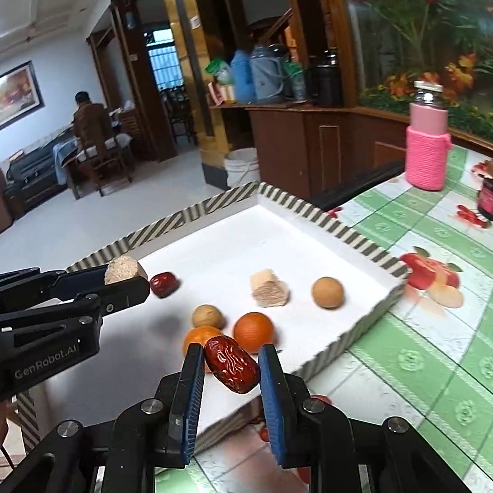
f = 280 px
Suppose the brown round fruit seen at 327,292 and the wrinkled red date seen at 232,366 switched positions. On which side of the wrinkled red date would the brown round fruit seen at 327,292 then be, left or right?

Left.

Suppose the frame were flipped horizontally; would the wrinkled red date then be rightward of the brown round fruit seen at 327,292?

Yes.

